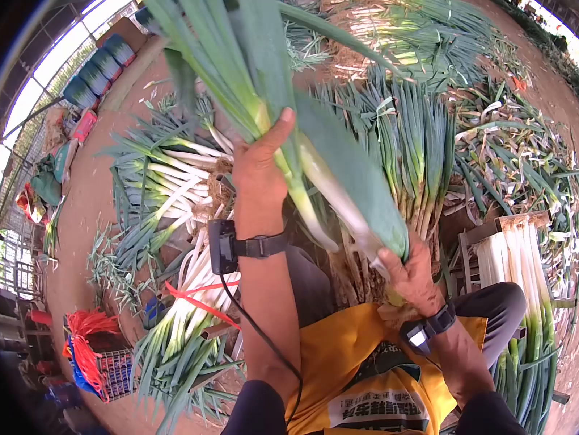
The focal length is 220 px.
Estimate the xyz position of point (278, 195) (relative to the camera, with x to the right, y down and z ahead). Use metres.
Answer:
(-0.013, -0.027, 0.268)

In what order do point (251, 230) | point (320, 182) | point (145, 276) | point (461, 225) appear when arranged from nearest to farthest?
point (251, 230), point (320, 182), point (461, 225), point (145, 276)

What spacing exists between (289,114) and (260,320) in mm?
245

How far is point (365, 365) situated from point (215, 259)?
0.347 meters

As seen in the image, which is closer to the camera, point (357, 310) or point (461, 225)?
point (357, 310)

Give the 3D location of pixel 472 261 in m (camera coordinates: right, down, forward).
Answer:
(0.728, 0.179, 0.658)

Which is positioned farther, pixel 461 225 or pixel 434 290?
pixel 461 225

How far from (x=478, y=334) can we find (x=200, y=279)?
0.678m

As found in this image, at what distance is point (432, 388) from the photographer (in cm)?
27.3

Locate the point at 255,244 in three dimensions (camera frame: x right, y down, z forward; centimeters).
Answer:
(-3.9, 3.1, 25.4)

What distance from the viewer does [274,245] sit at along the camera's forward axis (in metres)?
0.264

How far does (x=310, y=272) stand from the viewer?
0.350 m

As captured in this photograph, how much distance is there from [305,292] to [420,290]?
0.169 metres

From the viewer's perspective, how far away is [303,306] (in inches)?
12.09

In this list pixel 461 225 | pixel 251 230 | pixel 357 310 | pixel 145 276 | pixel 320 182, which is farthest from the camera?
pixel 145 276

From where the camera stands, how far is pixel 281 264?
0.900 ft

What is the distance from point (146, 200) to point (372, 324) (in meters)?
1.098

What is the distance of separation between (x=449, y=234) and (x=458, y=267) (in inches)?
5.37

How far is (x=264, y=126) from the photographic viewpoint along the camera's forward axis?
23.3 centimetres

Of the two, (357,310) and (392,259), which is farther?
(357,310)

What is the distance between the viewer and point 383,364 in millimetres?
341

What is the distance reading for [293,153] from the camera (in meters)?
0.276

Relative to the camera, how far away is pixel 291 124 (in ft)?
0.767
